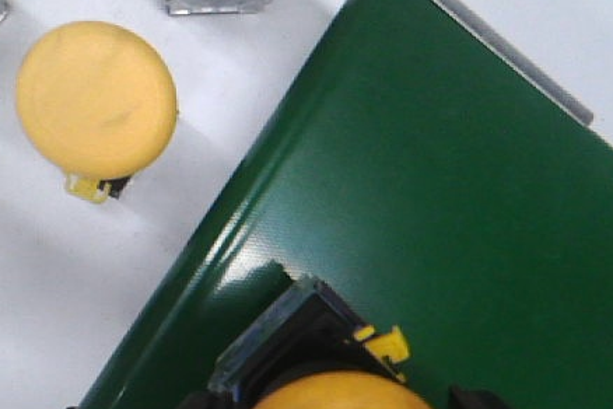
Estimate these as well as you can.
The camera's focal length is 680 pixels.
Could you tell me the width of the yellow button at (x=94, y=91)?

0.037 meters

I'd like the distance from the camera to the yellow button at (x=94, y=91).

0.169 meters

